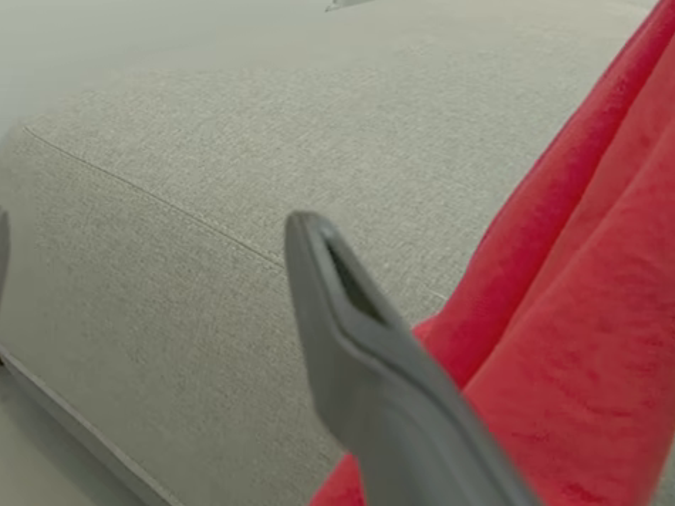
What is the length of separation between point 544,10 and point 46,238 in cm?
69.9

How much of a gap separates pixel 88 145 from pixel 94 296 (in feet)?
0.38

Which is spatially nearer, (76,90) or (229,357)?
(229,357)

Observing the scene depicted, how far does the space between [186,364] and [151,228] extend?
9.2 centimetres

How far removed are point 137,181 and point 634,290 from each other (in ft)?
1.15

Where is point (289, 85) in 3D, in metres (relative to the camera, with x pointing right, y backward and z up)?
(-0.037, -0.577, 0.137)

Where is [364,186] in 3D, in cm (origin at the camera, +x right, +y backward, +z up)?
(1.6, -46.5, 4.2)

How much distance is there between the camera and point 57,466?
635 mm

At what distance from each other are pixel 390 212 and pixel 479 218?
2.00 inches

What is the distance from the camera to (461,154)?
514 mm

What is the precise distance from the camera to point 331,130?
52.3 centimetres

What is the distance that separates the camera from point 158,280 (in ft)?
1.47

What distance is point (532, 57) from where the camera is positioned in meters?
0.73

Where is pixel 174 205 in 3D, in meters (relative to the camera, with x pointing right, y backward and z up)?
(-0.105, -0.455, 0.031)

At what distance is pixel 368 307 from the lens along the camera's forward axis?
9.2 centimetres

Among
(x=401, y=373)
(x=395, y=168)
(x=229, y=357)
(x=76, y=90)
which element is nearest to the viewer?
(x=401, y=373)

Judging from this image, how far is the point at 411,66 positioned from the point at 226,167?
25.0cm

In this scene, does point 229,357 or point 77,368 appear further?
point 77,368

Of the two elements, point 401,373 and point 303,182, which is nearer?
point 401,373

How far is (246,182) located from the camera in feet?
1.52

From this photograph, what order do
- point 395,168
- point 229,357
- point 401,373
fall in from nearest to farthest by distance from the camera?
point 401,373 < point 229,357 < point 395,168

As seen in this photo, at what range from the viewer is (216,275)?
1.416ft

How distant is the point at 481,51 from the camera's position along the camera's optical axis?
0.72 metres
